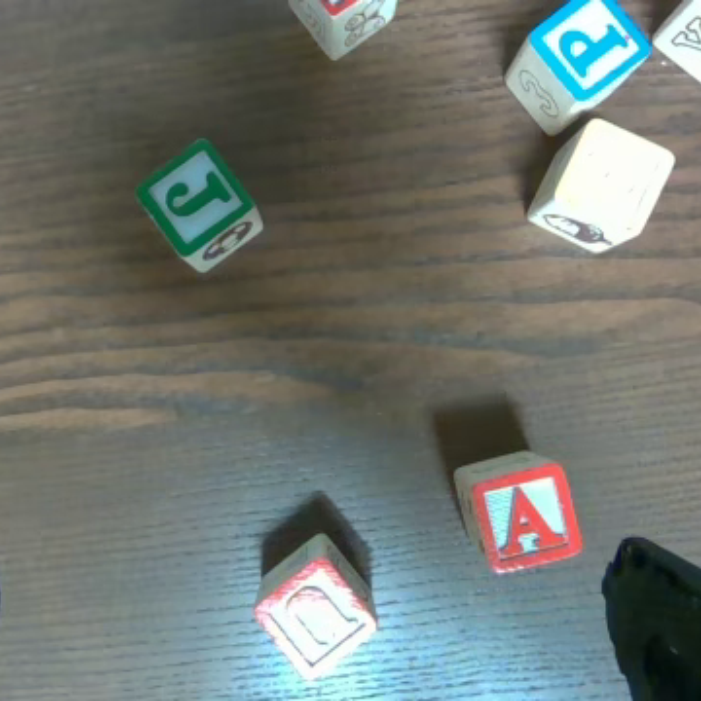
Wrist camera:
TCP to the blank cream-faced cube at [594, 201], side/vertical/depth components? Measure in centimetres. No need to be exact. Positive means left and up and forward. Answer: (-10, +3, +13)
